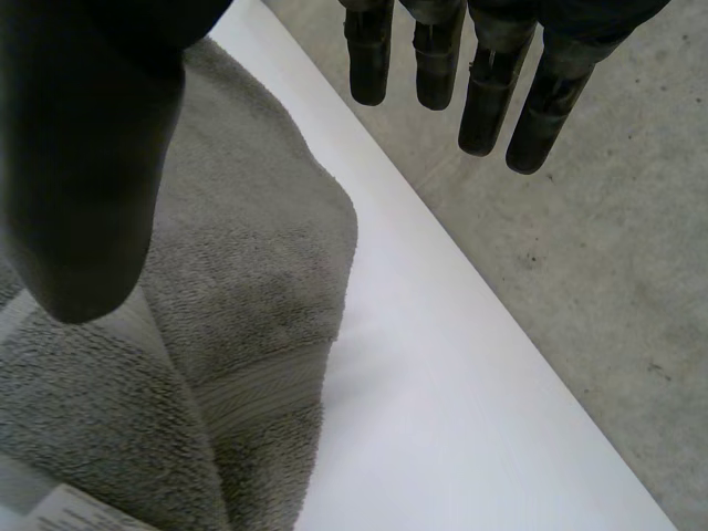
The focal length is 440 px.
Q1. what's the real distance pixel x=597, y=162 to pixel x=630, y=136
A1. 4.6 cm

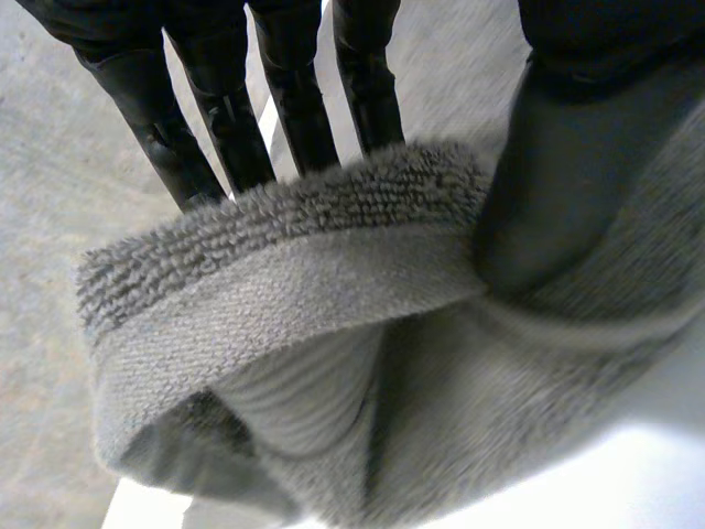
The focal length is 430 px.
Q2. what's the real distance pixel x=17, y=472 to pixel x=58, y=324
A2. 19.5 cm

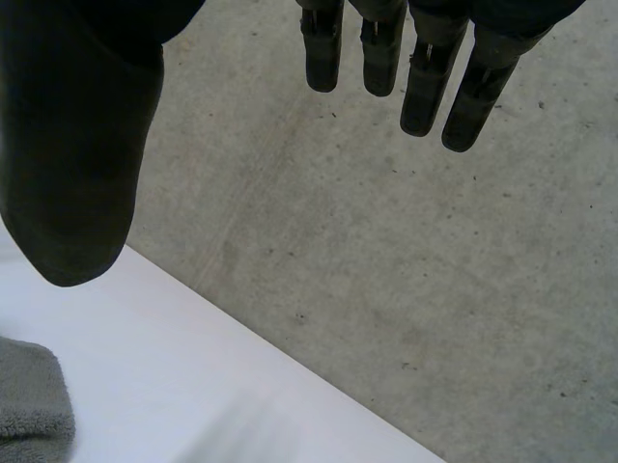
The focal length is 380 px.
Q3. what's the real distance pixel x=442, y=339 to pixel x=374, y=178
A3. 30.2 cm

